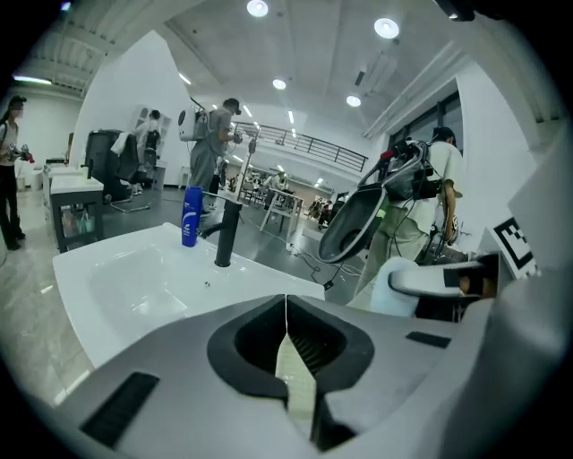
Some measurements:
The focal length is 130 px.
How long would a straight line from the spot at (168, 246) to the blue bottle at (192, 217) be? 119mm
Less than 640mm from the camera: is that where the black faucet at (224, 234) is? Yes
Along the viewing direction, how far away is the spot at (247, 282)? 324mm
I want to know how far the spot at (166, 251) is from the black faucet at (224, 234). 188mm
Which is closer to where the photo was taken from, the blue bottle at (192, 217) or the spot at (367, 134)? The blue bottle at (192, 217)
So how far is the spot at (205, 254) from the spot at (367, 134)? 6933mm
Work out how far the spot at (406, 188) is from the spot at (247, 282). 698mm
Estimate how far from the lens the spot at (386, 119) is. 3351mm
